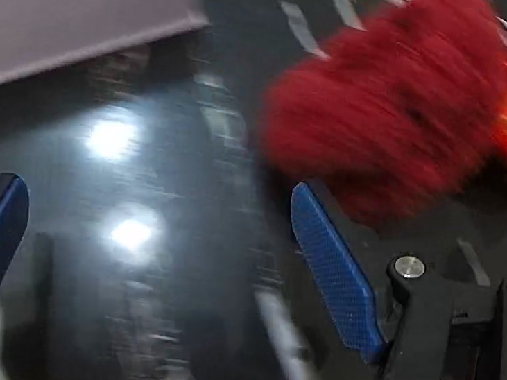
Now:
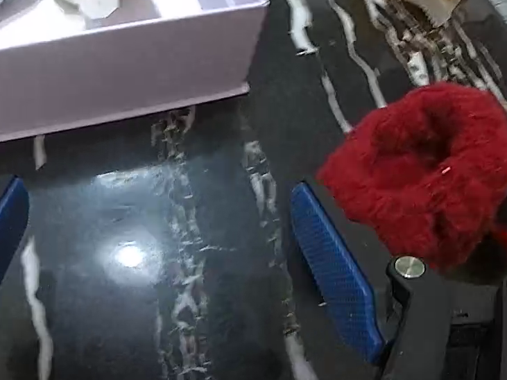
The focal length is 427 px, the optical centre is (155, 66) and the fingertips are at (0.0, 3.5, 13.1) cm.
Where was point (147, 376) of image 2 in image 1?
[99, 348]
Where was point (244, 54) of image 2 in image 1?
out of view
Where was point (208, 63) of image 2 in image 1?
out of view
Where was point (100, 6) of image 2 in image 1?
out of view
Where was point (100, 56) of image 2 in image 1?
out of view
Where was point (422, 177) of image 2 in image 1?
[404, 96]
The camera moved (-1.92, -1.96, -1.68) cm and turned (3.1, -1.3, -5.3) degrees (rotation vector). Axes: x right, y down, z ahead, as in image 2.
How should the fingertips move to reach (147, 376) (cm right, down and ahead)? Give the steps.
Match in image 1: (99, 348)
Lens distortion: too large to triangulate
Estimated depth ≈ 12.7 cm
Right of the camera ≈ -0.3 cm
Down from the camera ≈ 11.5 cm
From the fingertips = (right, down, depth) - fingertips = (-0.3, 11.5, 12.7) - (0.0, 3.5, 13.1) = (-0.3, 8.0, -0.4) cm
Would closing now pinch that exact spot? no
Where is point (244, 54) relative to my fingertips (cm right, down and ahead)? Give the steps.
Match in image 1: out of view, so can't triangulate
Estimated depth ≈ 18.9 cm
Right of the camera = (x - centre x) × depth / focal length = (244 - 155) × 18.9 / 427 = 3.9 cm
Down from the camera = (y - centre y) × depth / focal length = (54 - 66) × 18.9 / 427 = -0.5 cm
From the fingertips = (right, down, depth) - fingertips = (3.9, -0.5, 18.9) - (0.0, 3.5, 13.1) = (3.9, -4.0, 5.8) cm
Would closing now pinch that exact spot? no
